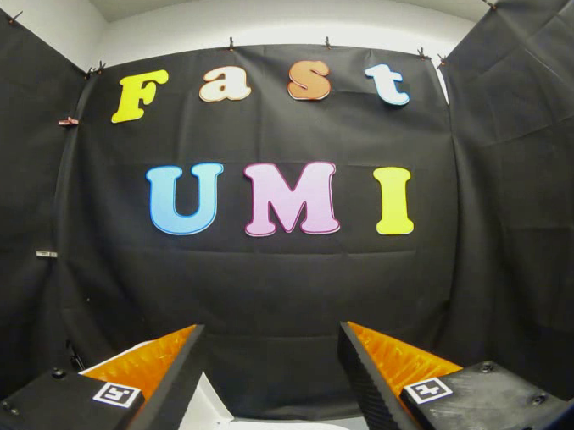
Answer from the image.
<question>Camera-wise, pixel (x=446, y=104) or pixel (x=493, y=94), which is closer?</question>
<answer>pixel (x=493, y=94)</answer>
<question>What's the distance from my viewpoint to pixel (x=309, y=222) in cm? Digits only.</question>
<answer>104.7</answer>
<question>camera to pixel (x=468, y=90) longer than camera to pixel (x=229, y=66)? Write 1 for yes and 0 for no.</question>
<answer>0</answer>
<question>Find the real distance, not the image one, between pixel (x=493, y=94) and pixel (x=468, y=90). (Unit: cm) Digits only.</question>
<answer>18.1</answer>
<question>Give me the range from the camera to pixel (x=211, y=79). (Unit: cm) Digits only.</question>
<answer>129.3</answer>
<question>Say whether pixel (x=359, y=108) is located less than 73 cm from the camera that shot this. Write 1 for yes and 0 for no.</question>
<answer>0</answer>
